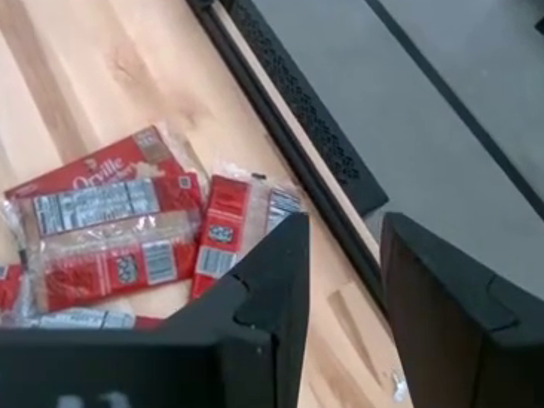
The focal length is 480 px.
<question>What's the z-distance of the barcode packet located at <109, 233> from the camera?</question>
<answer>46.0 cm.</answer>
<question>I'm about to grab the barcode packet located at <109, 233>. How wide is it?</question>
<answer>That'd be about 10.7 cm.</answer>
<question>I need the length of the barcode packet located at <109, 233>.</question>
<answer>I'd put the barcode packet located at <109, 233> at 16.1 cm.</answer>
